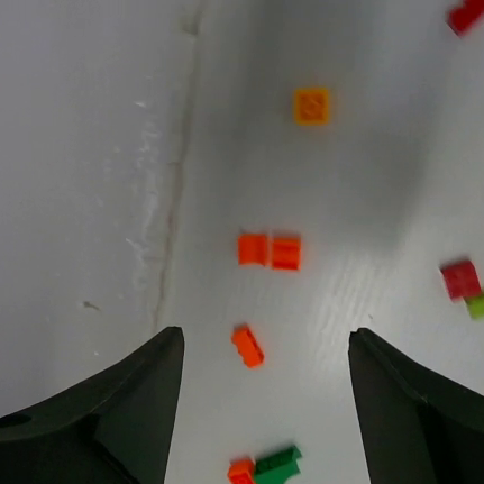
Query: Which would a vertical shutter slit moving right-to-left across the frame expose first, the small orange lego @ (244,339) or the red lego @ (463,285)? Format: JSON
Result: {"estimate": "the red lego"}
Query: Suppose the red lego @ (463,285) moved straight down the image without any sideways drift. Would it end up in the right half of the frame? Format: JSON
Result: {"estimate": "yes"}
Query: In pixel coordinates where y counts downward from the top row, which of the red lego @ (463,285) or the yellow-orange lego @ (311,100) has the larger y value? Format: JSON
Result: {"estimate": "the red lego"}
